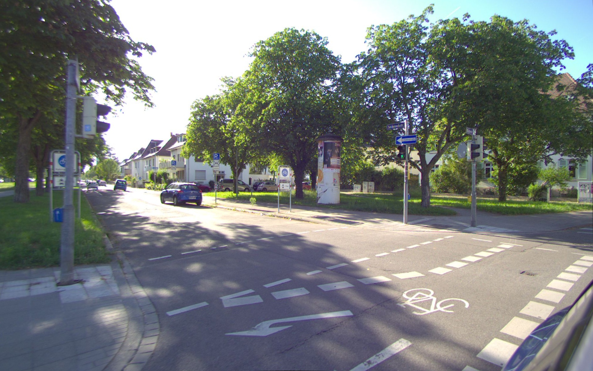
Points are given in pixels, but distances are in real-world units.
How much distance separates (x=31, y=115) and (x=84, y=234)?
18.7 feet

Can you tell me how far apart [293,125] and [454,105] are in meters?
11.1

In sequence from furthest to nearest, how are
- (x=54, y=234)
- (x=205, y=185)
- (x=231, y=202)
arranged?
1. (x=205, y=185)
2. (x=231, y=202)
3. (x=54, y=234)

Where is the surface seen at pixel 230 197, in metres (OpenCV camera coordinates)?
(-5.18, 1.20, 25.53)

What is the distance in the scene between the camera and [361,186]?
42.9 meters

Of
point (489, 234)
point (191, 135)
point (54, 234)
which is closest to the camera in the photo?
point (54, 234)

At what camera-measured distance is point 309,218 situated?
12183 millimetres

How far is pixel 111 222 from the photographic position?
11587 mm

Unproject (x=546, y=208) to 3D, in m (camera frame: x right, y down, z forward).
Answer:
(12.68, 1.28, 15.28)

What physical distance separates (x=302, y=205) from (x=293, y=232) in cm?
868

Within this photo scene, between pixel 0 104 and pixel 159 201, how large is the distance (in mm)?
12755

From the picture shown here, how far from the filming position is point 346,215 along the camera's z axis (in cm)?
1304

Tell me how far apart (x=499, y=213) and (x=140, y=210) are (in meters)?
17.2

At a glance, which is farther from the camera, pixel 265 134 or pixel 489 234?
pixel 265 134

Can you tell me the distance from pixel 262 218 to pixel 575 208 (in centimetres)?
1646

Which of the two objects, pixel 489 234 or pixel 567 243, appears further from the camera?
pixel 489 234

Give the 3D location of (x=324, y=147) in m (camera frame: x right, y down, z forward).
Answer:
(1.88, -1.91, 17.87)

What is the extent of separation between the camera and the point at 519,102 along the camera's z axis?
12336 millimetres

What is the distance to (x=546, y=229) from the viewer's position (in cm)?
1005

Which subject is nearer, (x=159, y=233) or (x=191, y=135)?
(x=159, y=233)

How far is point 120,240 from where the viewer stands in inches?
321

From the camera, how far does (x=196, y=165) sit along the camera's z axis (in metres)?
49.4

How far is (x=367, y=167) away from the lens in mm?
42056
